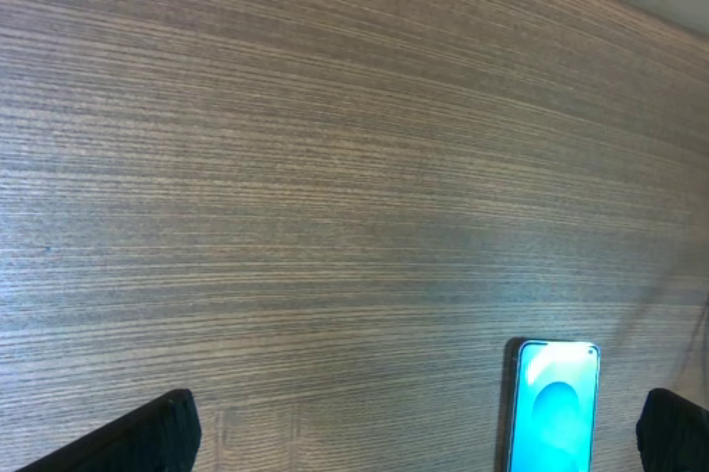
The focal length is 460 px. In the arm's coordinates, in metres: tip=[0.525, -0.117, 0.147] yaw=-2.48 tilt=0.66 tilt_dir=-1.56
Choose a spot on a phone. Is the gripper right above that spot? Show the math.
Phone: at (556, 364)
Spot straight below the gripper: (291, 332)
Error right in the picture ≈ 0.174 m
Error up in the picture ≈ -0.028 m
Picture right, in the arm's axes = (cos(yaw), sin(yaw)) = (cos(-2.48), sin(-2.48)) = (-0.789, -0.614)
Picture up, in the arm's axes = (-sin(yaw), cos(yaw)) = (0.614, -0.789)
Move = error right · picture right + error up · picture up = 0.174 · (-0.789, -0.614) + (-0.028) · (0.614, -0.789) = (-0.154, -0.085) m
Goal = tip + move = (0.525, -0.117) + (-0.154, -0.085) = (0.371, -0.202) m
Distance to move = √((-0.154)² + (-0.085)²) = 0.176 m
Lined up (within 0.02 m)? 0.176 ≥ 0.02, so no
